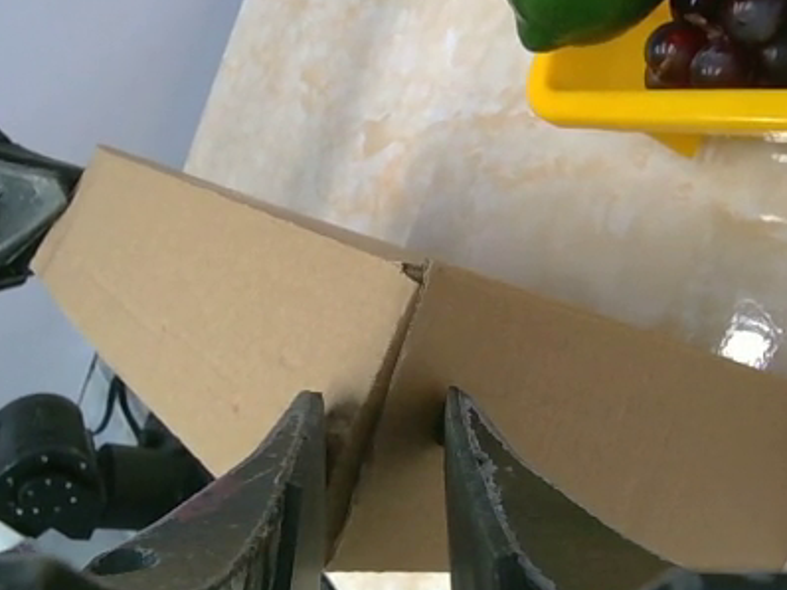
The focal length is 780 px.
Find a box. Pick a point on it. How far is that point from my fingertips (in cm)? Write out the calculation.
Where the fingertips would meet: at (395, 411), depth ≈ 14.9 cm
Box: at (228, 303), depth ≈ 19.3 cm
Ahead = object depth - fingertip depth = 19.3 - 14.9 = 4.4 cm
Right of the fingertips ≈ -4.3 cm
Down from the fingertips ≈ -2.1 cm
Straight-line distance = sqrt(ahead^2 + right^2 + down^2) = sqrt(4.4^2 + (-4.3)^2 + (-2.1)^2) = 6.5 cm
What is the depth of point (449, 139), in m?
0.444
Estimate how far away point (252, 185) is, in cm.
64.1
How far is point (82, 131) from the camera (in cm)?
76.7
